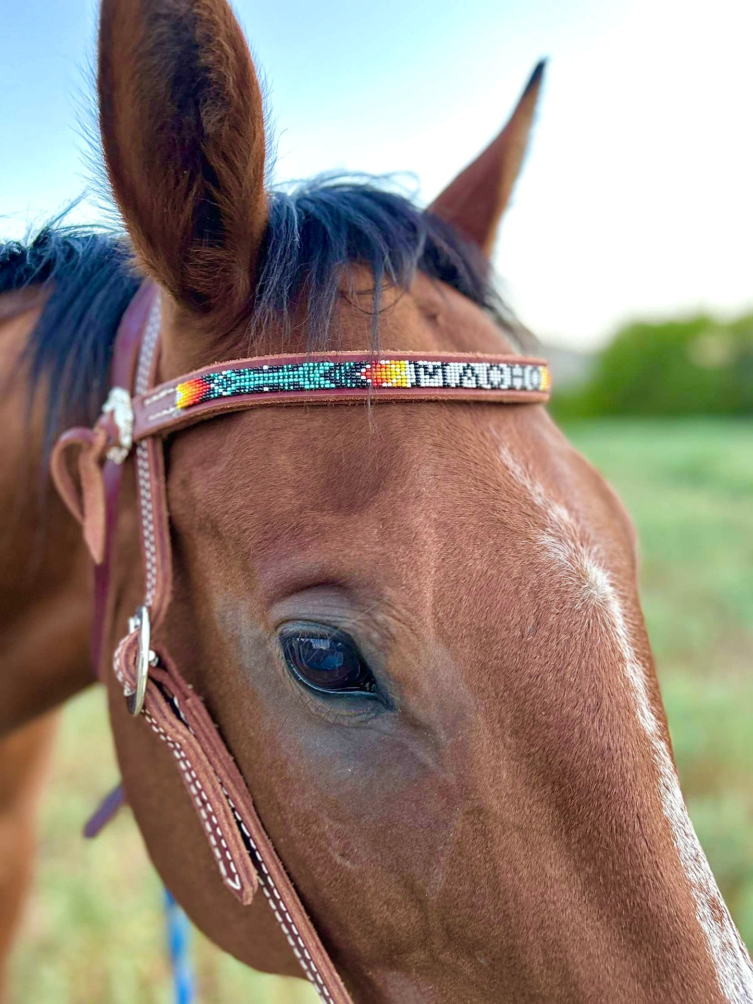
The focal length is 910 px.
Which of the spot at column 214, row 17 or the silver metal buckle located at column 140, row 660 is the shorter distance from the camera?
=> spot at column 214, row 17
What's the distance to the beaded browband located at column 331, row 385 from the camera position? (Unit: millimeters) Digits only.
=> 385
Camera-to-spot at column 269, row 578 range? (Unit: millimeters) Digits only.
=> 372
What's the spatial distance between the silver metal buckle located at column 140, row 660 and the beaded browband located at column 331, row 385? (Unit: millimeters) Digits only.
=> 145
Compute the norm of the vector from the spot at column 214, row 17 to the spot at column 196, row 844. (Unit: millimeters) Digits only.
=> 352
